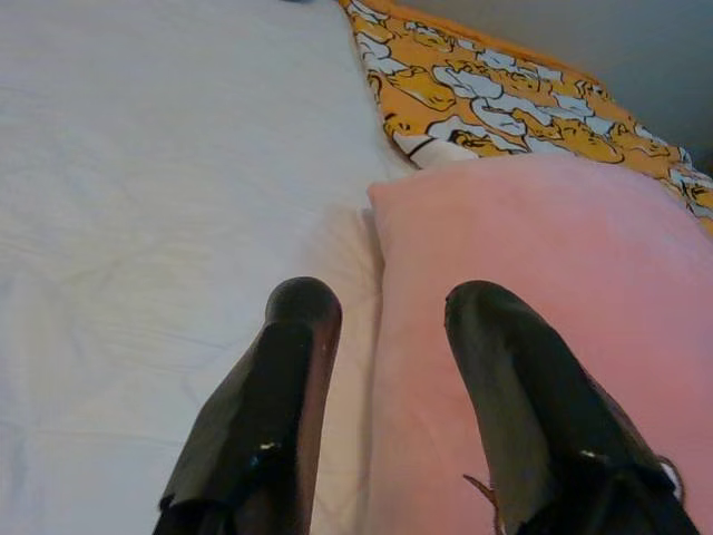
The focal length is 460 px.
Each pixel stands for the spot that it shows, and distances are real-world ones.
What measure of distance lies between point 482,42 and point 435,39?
0.599 ft

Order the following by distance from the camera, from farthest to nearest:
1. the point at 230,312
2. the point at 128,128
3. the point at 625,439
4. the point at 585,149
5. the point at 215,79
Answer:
the point at 585,149 → the point at 215,79 → the point at 128,128 → the point at 230,312 → the point at 625,439

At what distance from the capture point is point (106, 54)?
1.739 ft

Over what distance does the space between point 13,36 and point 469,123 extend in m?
0.590

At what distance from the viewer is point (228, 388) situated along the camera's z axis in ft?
0.221

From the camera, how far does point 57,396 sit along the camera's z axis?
24.7 cm

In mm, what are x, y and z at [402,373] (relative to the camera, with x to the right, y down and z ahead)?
(24, 61, 266)

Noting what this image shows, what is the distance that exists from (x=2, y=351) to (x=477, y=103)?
0.758 m

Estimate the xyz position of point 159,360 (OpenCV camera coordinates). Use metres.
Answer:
(-0.125, 0.056, 0.281)

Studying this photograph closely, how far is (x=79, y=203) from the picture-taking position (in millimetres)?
351

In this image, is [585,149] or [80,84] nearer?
[80,84]

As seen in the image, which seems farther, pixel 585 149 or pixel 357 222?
pixel 585 149

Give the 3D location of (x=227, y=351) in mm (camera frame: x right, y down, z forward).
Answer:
(-89, 54, 301)

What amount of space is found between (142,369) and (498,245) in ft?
0.771

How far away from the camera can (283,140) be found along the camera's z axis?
520mm

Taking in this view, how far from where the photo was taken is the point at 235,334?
312 mm

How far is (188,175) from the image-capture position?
420 millimetres

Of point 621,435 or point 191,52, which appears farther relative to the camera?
point 191,52

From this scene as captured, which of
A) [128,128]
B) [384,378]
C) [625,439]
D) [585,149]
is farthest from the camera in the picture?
[585,149]

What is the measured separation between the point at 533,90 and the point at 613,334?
0.871 m

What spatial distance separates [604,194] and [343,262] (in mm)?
211

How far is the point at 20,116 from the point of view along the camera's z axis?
15.76 inches

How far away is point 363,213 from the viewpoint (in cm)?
46.6
